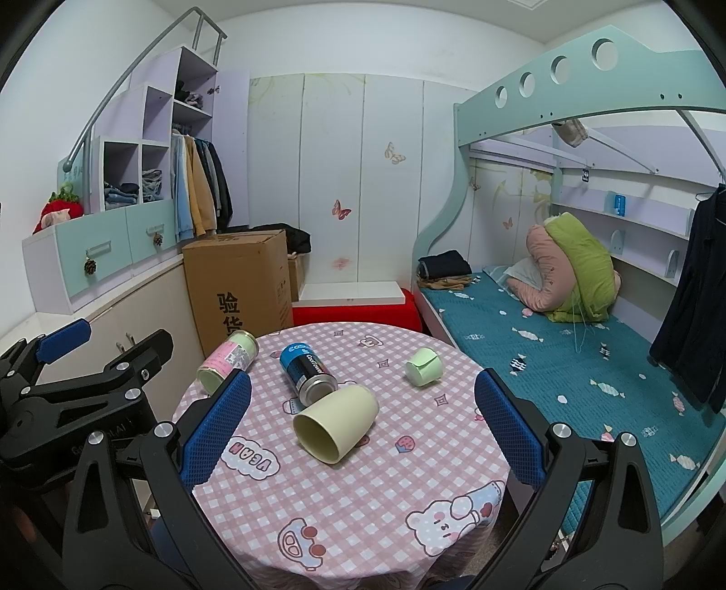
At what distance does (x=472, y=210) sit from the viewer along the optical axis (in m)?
1.814

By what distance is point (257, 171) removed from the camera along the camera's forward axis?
1.631m

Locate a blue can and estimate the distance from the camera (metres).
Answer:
(306, 370), 0.412 metres

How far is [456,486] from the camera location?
27.0 cm

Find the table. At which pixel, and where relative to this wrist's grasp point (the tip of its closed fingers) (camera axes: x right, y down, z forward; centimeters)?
(363, 513), offset (-0.2, 21.5, 11.5)

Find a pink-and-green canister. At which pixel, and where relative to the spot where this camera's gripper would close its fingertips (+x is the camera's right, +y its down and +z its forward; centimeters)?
[226, 360], offset (-23.6, 8.1, 29.8)

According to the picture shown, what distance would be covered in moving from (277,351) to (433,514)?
44.3 cm

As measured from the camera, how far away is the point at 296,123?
1543 mm

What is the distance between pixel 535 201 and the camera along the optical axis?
5.888 feet

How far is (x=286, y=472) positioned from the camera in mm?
295

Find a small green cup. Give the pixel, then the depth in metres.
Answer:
[424,366], 0.444 metres

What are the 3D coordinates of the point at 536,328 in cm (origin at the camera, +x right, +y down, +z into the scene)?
(87.6, 18.4, 121.2)

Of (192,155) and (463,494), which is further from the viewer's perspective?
(192,155)

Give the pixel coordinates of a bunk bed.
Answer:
[566,344]

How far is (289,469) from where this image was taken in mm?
302

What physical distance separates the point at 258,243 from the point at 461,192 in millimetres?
1371

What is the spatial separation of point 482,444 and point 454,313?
3.662ft

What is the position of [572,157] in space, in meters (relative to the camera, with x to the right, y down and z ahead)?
(1.361, -0.875, 1.277)

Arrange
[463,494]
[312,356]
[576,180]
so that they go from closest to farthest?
[463,494]
[312,356]
[576,180]

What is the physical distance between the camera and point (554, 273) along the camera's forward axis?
1.262 metres

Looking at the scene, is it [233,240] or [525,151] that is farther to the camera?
[525,151]

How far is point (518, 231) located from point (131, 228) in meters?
2.393
